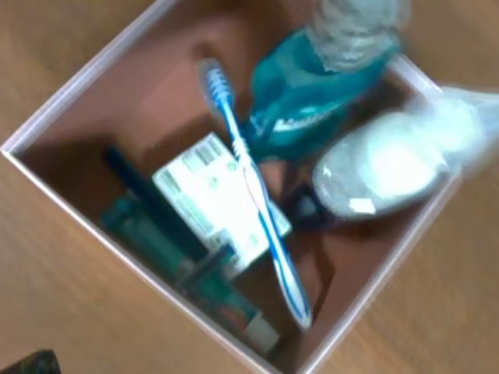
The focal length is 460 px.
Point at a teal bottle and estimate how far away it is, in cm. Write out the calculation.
Position in the image: (319, 71)
Opposite edges: (288, 36), (360, 95)
Size in the image = sqrt((360 - 288)^2 + (95 - 36)^2) = 93 px
Real size: about 4.6 cm
Depth = focal length * real size / size in the image = 460 * 4.6 / 93 = 22.8 cm
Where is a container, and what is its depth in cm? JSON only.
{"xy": [128, 104], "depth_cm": 32.1}
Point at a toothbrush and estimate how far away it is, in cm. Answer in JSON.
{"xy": [212, 79], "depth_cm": 30.6}
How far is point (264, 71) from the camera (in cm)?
22.7
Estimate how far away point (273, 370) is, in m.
0.239
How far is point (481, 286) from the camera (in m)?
0.362
